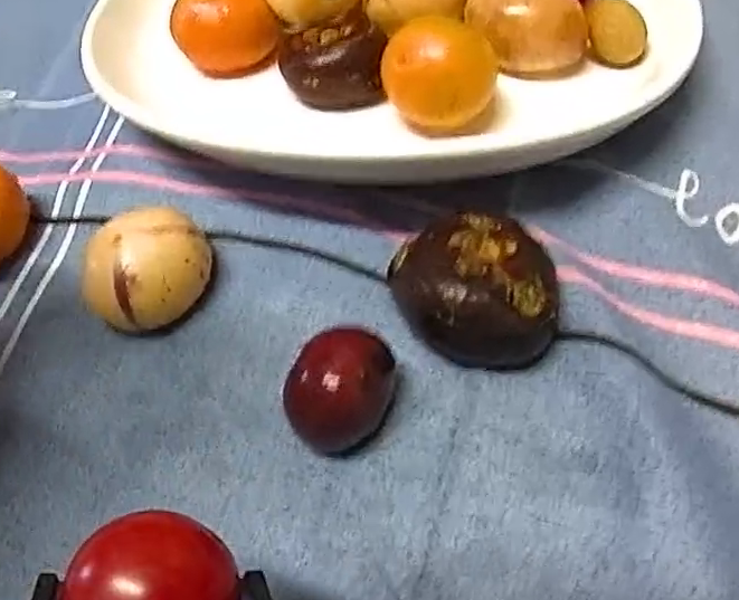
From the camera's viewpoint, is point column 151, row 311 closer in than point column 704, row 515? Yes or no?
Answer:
no
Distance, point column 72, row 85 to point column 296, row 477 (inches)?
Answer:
9.1
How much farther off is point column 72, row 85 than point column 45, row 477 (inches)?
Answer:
4.7
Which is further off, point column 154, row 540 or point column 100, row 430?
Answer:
point column 100, row 430
